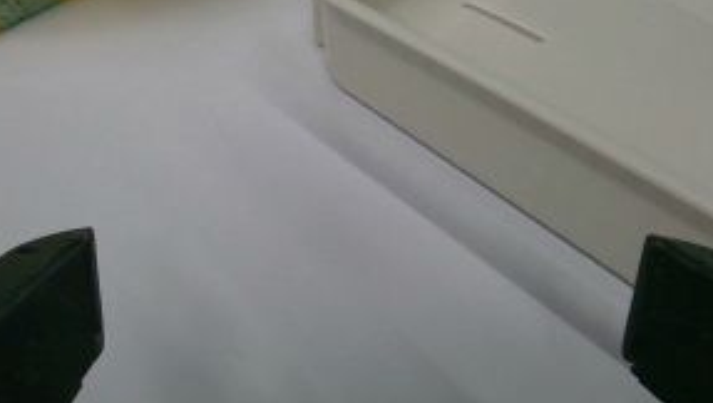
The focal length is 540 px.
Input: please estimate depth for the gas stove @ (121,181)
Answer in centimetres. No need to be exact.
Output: no gas stove in view
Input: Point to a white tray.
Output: (577,143)
